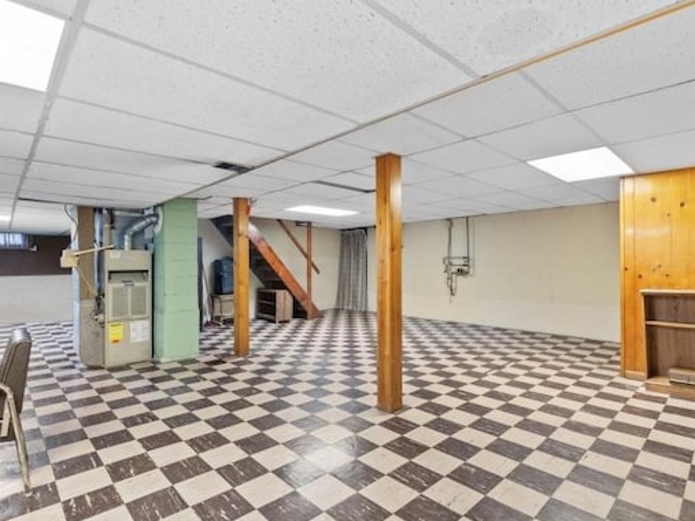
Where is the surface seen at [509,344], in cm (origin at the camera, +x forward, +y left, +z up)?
(616, -251, -133)

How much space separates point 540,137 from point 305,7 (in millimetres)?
2211

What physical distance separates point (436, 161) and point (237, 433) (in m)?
2.81

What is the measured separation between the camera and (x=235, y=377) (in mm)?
4272

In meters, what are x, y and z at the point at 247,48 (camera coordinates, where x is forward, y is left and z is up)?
(1.60, 0.42, 0.87)

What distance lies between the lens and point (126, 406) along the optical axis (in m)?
3.38

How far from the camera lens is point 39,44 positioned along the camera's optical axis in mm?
1525

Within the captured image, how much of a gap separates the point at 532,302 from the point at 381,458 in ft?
18.8

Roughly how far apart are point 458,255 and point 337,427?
5.94 m

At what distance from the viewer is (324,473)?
2.33 meters

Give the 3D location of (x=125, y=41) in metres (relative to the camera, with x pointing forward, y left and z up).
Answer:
(1.53, 0.89, 0.87)

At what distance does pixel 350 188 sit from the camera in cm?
477

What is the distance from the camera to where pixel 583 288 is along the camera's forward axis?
21.8 ft

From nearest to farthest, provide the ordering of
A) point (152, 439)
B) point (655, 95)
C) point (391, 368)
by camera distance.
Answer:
point (655, 95) → point (152, 439) → point (391, 368)

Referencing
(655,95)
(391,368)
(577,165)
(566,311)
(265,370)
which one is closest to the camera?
(655,95)

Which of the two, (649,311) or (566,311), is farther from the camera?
(566,311)

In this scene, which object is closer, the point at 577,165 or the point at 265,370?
the point at 577,165

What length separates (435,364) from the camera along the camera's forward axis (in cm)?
497

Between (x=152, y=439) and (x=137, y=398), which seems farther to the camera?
(x=137, y=398)

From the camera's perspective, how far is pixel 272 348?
5.77 m

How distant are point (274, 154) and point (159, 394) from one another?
259cm

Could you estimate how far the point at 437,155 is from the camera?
3357 mm

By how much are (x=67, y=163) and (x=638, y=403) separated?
5408mm
